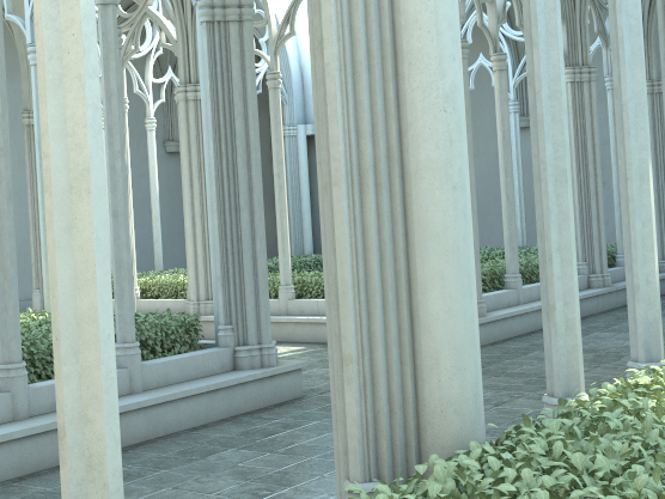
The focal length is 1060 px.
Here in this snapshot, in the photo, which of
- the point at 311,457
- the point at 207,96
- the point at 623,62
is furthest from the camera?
the point at 207,96

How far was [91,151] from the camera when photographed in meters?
2.89

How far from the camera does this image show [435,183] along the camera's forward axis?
406cm

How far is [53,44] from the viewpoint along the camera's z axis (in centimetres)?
286

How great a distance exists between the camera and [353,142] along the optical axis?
4038 mm

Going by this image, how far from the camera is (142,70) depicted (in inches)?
1077

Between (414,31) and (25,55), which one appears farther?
(25,55)

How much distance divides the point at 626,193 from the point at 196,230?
10.9 meters

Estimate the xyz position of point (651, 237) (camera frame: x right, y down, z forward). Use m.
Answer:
(1.95, -0.08, 6.69)

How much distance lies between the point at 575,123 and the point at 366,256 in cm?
1463

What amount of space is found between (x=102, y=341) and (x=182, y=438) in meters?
6.33

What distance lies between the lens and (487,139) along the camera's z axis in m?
28.0

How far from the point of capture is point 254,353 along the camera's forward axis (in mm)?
10507

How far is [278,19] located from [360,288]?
21872mm

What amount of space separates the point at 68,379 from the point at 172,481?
4855 millimetres

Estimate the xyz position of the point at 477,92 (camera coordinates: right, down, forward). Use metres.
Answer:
(3.81, -4.13, 28.12)

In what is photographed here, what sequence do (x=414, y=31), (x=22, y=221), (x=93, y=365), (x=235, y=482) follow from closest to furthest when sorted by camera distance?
(x=93, y=365) → (x=414, y=31) → (x=235, y=482) → (x=22, y=221)

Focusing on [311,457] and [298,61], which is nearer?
[311,457]

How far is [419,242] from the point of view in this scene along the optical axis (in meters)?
4.09

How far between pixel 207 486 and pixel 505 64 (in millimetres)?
10033

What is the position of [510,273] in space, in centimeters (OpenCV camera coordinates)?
(260, 34, 1585)

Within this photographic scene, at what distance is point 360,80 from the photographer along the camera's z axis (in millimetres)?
4042

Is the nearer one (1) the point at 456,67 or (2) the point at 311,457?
(1) the point at 456,67
